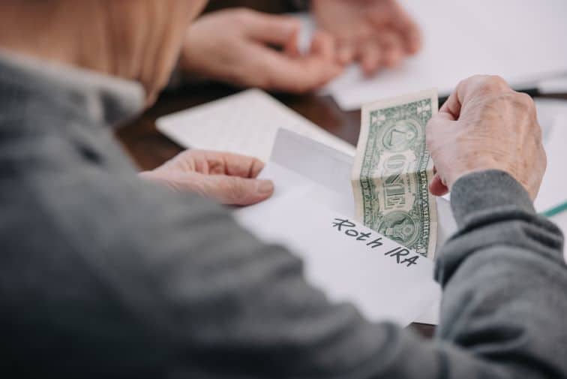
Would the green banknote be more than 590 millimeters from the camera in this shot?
yep
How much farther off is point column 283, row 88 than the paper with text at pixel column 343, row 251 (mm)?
Looks like 308 millimeters.
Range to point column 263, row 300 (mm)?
The depth is 523 millimeters.
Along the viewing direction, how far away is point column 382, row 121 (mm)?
The camera is 833 millimeters from point column 382, row 121.
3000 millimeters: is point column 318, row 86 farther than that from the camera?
nope
